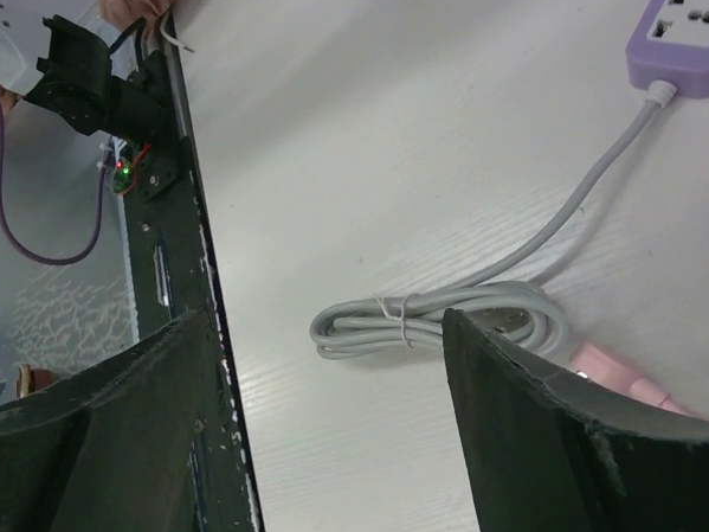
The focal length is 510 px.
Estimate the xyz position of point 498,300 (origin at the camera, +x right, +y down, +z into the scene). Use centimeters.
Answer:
(8.6, 2.1, 31.1)

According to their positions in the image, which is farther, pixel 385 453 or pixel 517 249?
pixel 385 453

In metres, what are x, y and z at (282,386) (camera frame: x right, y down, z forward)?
(-0.060, 0.100, 0.422)

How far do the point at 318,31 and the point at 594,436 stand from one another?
48.6 cm

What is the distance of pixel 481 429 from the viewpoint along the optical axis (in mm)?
111

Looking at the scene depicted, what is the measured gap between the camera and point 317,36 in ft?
1.578

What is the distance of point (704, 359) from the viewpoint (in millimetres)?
277

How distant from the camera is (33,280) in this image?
685 mm

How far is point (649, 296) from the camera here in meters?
0.296

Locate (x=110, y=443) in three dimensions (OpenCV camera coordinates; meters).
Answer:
(-0.039, 0.029, 0.080)

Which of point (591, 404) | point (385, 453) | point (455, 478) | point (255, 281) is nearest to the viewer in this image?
point (591, 404)

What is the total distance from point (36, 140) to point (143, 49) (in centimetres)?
28.5

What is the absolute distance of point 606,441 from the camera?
0.062m

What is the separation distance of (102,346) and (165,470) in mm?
523

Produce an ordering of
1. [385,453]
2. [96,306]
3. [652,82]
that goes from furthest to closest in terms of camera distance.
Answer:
[96,306], [385,453], [652,82]

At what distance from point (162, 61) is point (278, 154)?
0.248m

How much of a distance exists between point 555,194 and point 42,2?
794 mm

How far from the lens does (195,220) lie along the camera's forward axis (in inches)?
20.51

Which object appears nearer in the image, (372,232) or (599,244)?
(599,244)

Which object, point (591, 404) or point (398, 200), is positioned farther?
point (398, 200)

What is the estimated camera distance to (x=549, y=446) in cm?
7.8

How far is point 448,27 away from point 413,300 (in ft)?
0.719

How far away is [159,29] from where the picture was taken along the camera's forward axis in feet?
2.055
